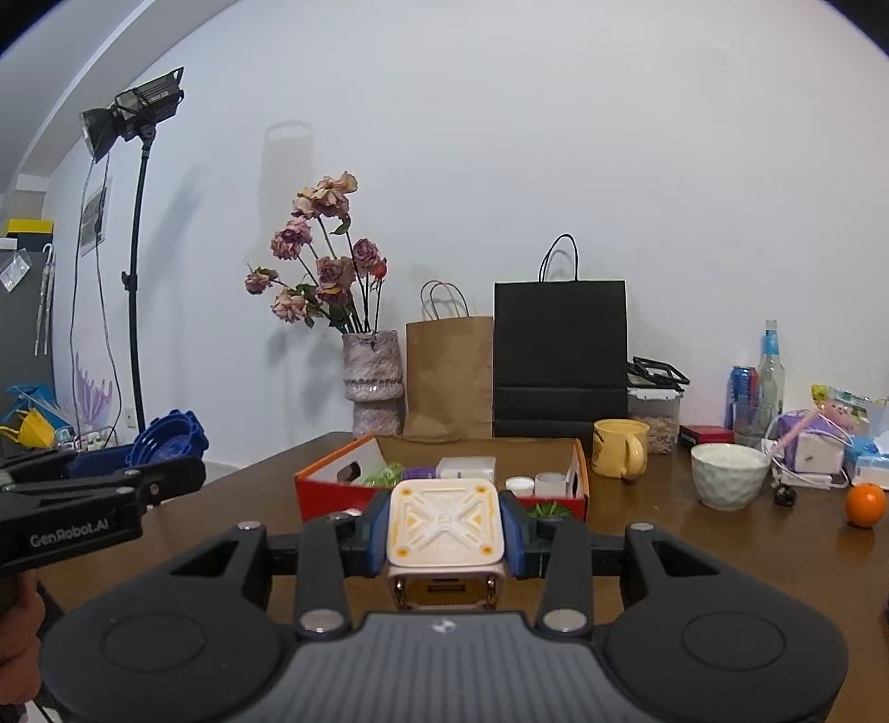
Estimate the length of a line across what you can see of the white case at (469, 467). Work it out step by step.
True span ≈ 8.5 cm
Edge pixels: (436, 466), (494, 469)
Span in the image = √((494 − 436)² + (469 − 466)²) = 58 px
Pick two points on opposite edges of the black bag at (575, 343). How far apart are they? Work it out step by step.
True span ≈ 25.2 cm
Edge pixels: (493, 343), (627, 343)
Span in the image = 627 − 493 = 134 px
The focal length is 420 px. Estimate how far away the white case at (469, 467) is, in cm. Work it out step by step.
Depth = focal length × true span / span in the image = 420 × 8.5 / 58 = 61.6 cm
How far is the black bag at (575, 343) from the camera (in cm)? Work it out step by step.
Depth = focal length × true span / span in the image = 420 × 25.2 / 134 = 79.0 cm
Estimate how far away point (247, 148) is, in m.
1.025
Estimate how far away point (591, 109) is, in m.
0.717
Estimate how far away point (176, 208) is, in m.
1.163
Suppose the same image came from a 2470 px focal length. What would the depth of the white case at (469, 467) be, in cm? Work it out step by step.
Depth = focal length × true span / span in the image = 2470 × 8.5 / 58 = 362.0 cm
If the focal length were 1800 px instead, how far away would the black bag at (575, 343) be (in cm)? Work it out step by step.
Depth = focal length × true span / span in the image = 1800 × 25.2 / 134 = 338.5 cm
